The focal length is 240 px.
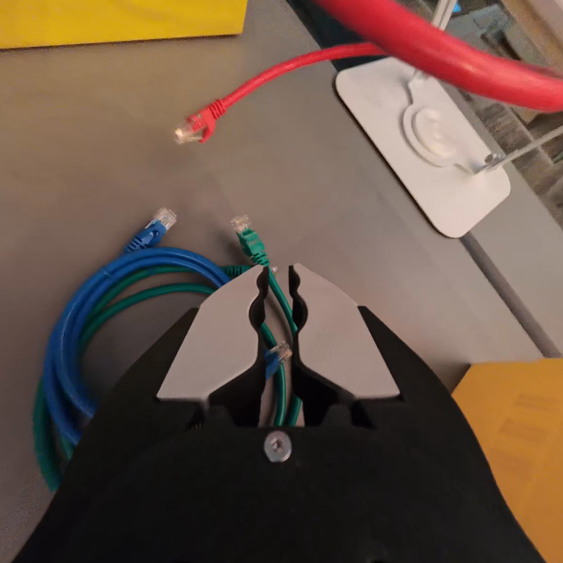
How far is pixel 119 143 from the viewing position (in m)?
0.18

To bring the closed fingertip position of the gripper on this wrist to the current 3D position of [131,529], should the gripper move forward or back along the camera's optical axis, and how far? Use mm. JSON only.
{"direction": "back", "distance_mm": 105}

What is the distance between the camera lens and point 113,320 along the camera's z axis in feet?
0.50

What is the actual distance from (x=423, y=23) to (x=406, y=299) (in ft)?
0.68

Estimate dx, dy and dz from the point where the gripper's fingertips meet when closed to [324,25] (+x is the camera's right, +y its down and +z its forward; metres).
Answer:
(0.052, -0.301, 0.138)

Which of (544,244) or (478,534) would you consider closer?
(478,534)

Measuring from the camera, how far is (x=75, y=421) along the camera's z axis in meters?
0.13

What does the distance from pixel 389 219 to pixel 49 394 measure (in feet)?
0.94

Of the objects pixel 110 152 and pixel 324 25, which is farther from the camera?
pixel 324 25

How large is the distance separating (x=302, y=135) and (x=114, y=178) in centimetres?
17.1

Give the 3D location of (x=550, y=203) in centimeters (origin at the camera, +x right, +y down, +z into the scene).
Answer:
(188.0, -54.6, 165.0)

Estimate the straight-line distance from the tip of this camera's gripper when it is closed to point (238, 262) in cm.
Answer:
5.2

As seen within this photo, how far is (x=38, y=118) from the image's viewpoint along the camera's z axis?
0.17 meters

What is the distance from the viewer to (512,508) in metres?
0.12

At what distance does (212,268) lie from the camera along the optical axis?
0.16m

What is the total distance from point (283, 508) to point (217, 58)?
1.054ft

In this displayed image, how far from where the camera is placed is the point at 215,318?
0.09m

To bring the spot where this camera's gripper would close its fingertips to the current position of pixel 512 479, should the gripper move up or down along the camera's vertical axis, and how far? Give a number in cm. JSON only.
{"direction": "down", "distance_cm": 11.1}

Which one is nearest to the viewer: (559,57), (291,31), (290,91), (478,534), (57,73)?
(478,534)

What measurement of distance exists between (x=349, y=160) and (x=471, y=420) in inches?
9.69

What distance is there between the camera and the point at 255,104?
8.93 inches

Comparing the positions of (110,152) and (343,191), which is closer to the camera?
(110,152)

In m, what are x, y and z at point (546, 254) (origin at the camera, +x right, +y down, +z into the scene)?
(0.332, -0.034, 0.296)

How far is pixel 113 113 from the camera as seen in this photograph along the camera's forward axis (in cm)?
18.5

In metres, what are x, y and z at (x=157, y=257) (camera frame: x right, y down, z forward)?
(-0.081, -0.016, 0.153)

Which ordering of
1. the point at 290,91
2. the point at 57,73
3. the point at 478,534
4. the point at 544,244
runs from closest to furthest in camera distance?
the point at 478,534, the point at 57,73, the point at 290,91, the point at 544,244

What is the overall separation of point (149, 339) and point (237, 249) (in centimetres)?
8.8
